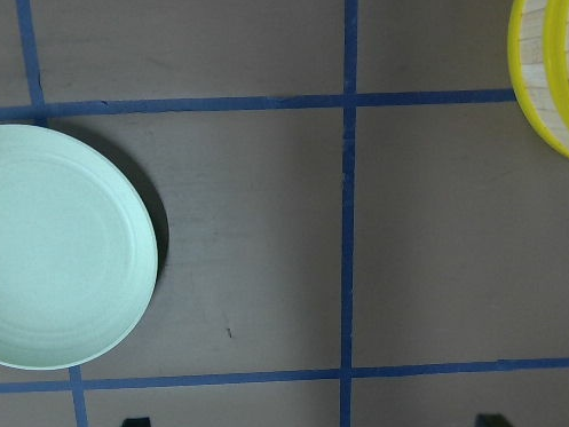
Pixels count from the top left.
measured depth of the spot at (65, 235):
16.7 inches
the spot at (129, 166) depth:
16.5 inches
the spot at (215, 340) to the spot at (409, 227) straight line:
7.6 inches
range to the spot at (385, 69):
16.4 inches
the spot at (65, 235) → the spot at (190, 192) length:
4.2 inches
